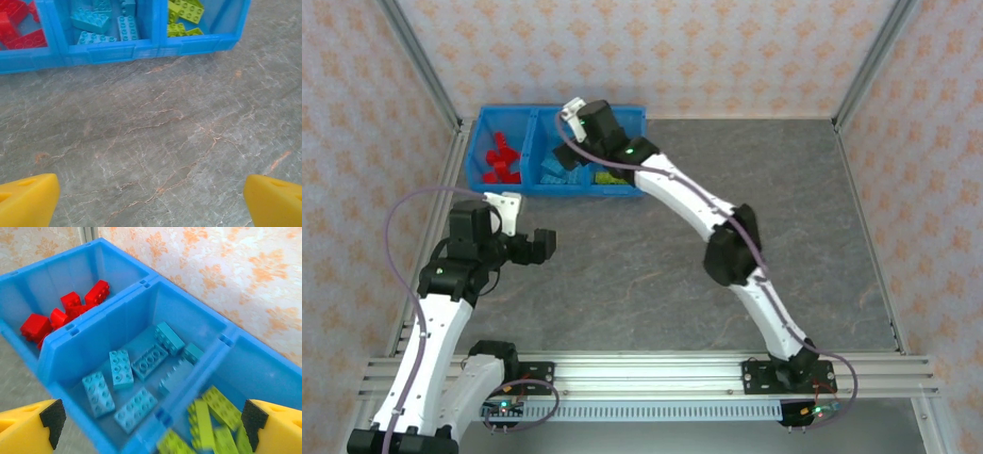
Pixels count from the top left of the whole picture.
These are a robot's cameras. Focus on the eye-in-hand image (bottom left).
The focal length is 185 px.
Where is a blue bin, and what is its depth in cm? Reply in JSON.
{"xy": [188, 312], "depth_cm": 30.2}
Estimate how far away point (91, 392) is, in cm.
27.8
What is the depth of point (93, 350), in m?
0.278
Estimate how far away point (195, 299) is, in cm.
29.1
